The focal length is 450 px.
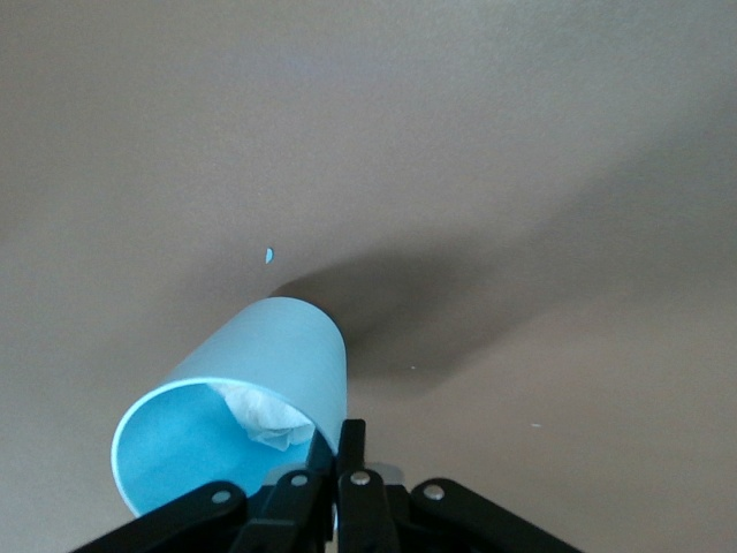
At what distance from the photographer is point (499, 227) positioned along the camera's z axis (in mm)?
195

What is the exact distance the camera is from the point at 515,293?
0.671 feet

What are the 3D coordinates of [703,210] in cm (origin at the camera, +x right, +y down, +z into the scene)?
(13.8, -2.8, 18.4)

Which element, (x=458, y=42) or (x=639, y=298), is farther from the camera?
(x=639, y=298)

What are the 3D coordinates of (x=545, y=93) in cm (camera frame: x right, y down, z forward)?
(6.9, -7.3, 17.6)

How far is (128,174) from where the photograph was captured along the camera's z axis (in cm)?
20.7

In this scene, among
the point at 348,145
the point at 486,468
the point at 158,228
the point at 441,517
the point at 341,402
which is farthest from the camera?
the point at 486,468

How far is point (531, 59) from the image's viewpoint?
172mm

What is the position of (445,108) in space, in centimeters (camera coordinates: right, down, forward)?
(3.0, -6.9, 18.2)

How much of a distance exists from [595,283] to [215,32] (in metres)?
0.195

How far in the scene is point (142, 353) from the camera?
0.241 meters

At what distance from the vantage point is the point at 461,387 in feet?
0.735

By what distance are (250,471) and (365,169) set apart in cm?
13.9

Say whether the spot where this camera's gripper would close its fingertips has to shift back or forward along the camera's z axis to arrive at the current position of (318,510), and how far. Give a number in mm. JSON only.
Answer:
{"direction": "back", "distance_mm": 53}

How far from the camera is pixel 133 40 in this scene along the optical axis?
0.186 meters

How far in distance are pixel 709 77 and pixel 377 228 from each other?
141mm

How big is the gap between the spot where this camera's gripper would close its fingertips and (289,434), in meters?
0.053

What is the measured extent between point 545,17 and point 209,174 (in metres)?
0.153

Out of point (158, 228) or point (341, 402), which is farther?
point (158, 228)

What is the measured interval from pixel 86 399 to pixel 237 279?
0.128 meters

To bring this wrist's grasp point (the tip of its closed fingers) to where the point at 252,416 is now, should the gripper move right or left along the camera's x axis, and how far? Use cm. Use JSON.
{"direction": "left", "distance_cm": 4.4}

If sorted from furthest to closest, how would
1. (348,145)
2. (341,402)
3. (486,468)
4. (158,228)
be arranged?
(486,468), (158,228), (348,145), (341,402)

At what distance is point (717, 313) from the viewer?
0.197 meters

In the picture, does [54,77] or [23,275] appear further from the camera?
[23,275]

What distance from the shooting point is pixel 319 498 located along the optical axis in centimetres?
11.3

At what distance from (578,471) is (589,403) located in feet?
0.138

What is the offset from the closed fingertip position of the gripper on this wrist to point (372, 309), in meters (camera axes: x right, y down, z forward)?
(0.011, -0.045, 0.051)
